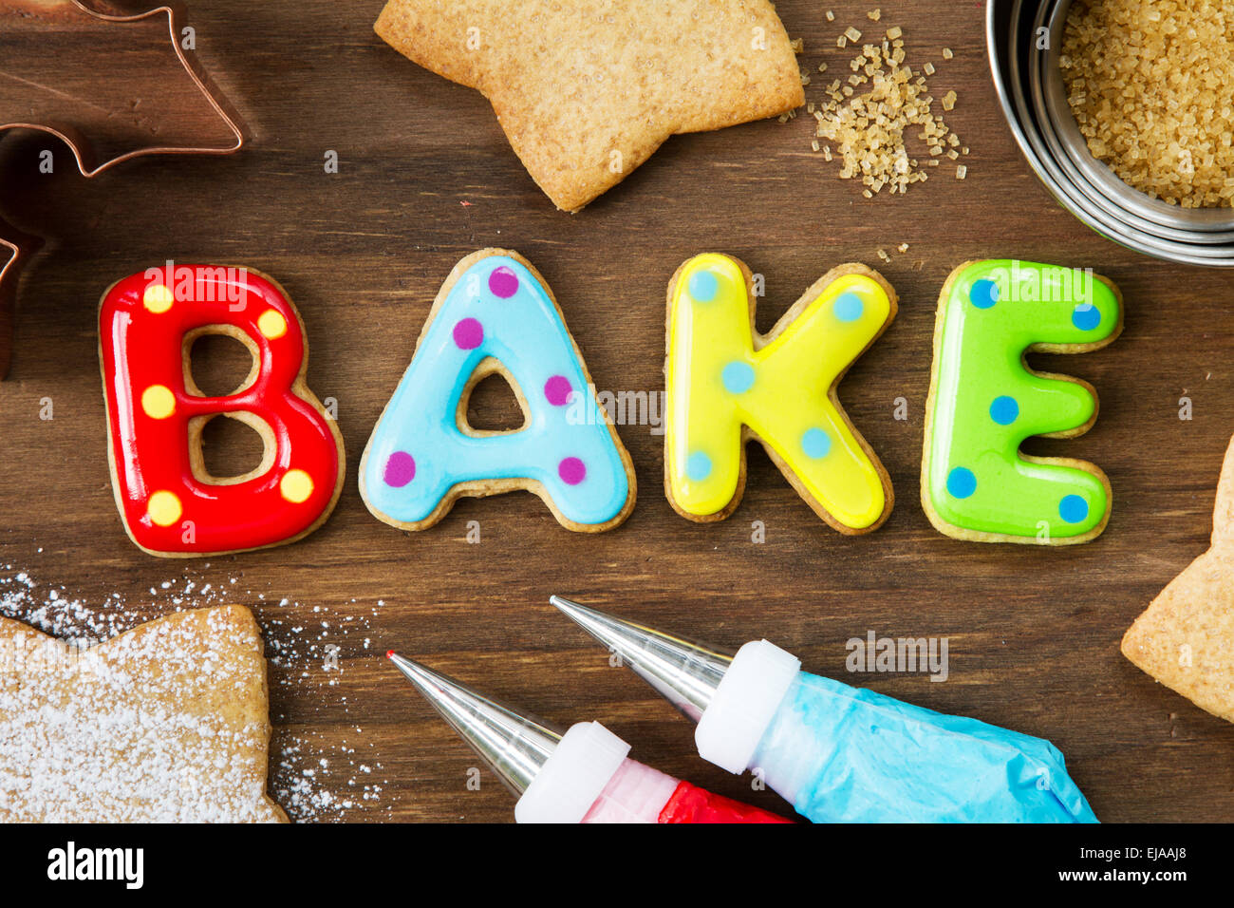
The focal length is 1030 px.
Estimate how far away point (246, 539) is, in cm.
23.7
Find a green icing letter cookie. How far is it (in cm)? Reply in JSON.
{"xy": [1013, 403], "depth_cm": 23.1}
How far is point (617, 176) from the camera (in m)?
0.234
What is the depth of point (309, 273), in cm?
24.1
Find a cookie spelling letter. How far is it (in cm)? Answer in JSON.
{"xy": [183, 414], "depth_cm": 23.6}
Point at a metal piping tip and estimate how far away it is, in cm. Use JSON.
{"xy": [657, 656], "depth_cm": 22.5}
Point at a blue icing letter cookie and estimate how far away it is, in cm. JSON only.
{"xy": [484, 460], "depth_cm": 23.6}
